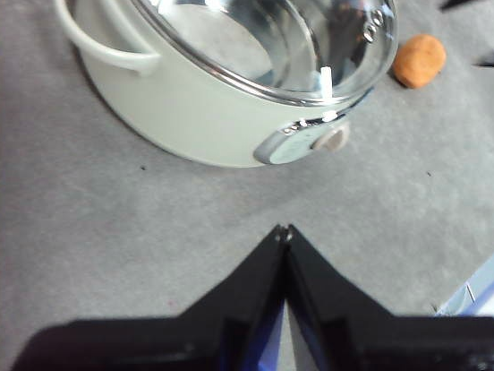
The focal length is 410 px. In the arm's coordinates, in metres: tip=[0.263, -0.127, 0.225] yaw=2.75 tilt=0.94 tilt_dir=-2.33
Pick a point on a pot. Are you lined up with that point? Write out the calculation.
Pot: pixel (236, 52)
Where the gripper would land, going straight down: (153, 318)
Error right in the image ≈ 0.041 m
Error up in the image ≈ 0.259 m
Image right, in the arm's axes = (cos(yaw), sin(yaw)) = (cos(2.75), sin(2.75)) = (-0.924, 0.382)
Image up, in the arm's axes = (-sin(yaw), cos(yaw)) = (-0.382, -0.924)
Move = error right × image right + error up × image up = 0.041 × (-0.924, 0.382) + 0.259 × (-0.382, -0.924) = (-0.137, -0.224) m
New position = tip + move = (0.263, -0.127) + (-0.137, -0.224) = (0.126, -0.351) m
Length of the move = √((-0.137)² + (-0.224)²) = 0.263 m
Lined up (within 0.02 m)? 0.263 ≥ 0.02, so no
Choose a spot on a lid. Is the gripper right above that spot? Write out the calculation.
Lid: pixel (288, 21)
Where the gripper would land, going straight down: (153, 318)
Error right in the image ≈ 0.081 m
Error up in the image ≈ 0.283 m
Image right, in the arm's axes = (cos(yaw), sin(yaw)) = (cos(2.75), sin(2.75)) = (-0.924, 0.382)
Image up, in the arm's axes = (-sin(yaw), cos(yaw)) = (-0.382, -0.924)
Move = error right × image right + error up × image up = 0.081 × (-0.924, 0.382) + 0.283 × (-0.382, -0.924) = (-0.183, -0.231) m
New position = tip + move = (0.263, -0.127) + (-0.183, -0.231) = (0.080, -0.358) m
Length of the move = √((-0.183)² + (-0.231)²) = 0.295 m
Lined up (within 0.02 m)? 0.295 ≥ 0.02, so no
